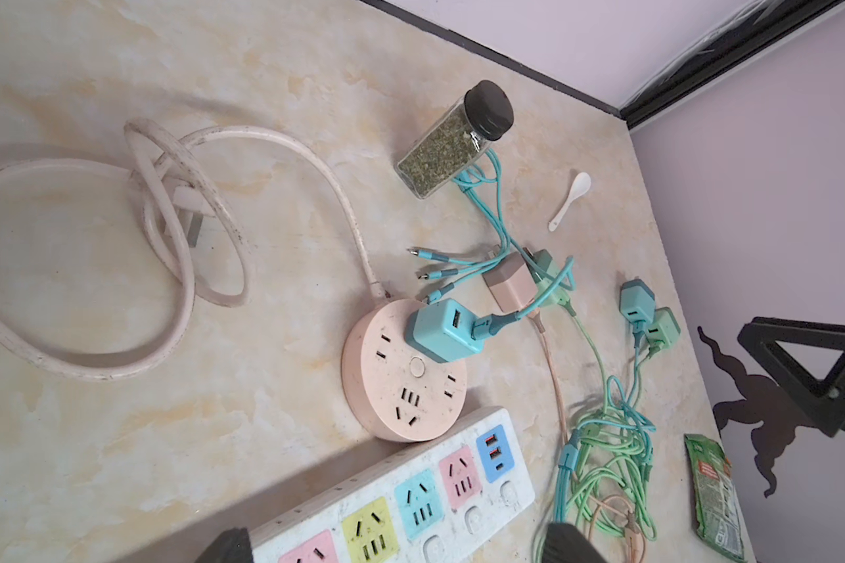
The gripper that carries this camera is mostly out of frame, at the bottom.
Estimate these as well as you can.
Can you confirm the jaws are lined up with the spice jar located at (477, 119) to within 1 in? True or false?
False
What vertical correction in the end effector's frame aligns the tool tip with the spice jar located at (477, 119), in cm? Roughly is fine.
Up 5 cm
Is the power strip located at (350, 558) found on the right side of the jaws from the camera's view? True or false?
False
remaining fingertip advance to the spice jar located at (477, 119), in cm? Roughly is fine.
30 cm
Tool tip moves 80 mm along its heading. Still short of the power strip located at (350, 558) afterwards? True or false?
True
